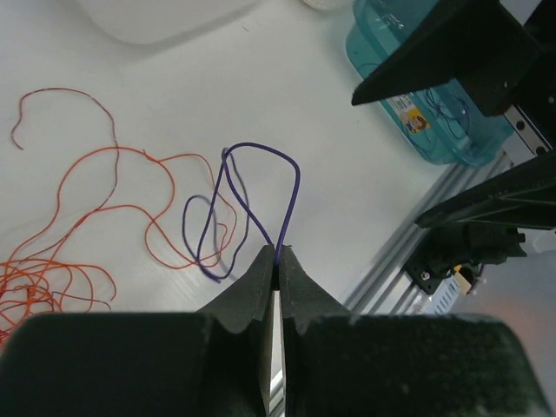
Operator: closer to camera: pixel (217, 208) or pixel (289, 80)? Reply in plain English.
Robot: Closer: pixel (217, 208)
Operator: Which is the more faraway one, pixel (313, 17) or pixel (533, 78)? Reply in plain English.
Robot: I think pixel (313, 17).
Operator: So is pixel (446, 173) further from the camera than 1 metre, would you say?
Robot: No
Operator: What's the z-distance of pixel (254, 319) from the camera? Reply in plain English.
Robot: Pixel (254, 319) sits about 0.072 metres away.
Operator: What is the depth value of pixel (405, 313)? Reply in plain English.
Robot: It's 0.545 metres away.
